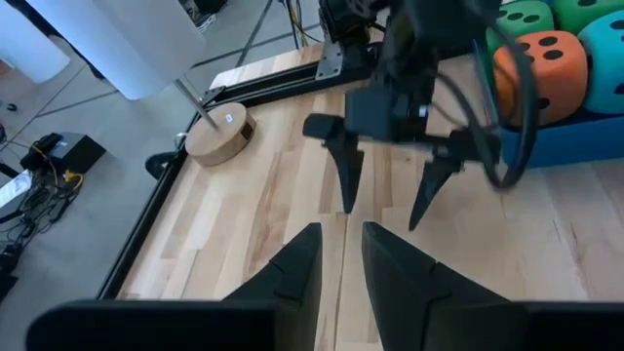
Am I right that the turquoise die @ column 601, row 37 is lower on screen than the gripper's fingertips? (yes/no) No.
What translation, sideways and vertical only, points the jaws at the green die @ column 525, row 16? 250 millimeters right and 113 millimeters up to line up with the green die @ column 525, row 16.
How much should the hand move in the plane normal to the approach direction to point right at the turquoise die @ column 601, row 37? Roughly 282 millimeters right and 82 millimeters up.
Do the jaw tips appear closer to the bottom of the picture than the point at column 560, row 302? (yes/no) No.
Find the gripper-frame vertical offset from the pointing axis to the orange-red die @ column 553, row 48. The up/down offset of the orange-red die @ column 553, row 48 from the tool axis, in the gripper frame, is 73 millimeters up.
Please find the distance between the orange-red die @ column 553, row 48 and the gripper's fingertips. Around 373 millimeters, I'd say.
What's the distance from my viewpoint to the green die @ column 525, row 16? Roughly 389 millimeters.
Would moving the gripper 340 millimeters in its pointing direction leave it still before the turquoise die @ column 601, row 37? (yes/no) No.
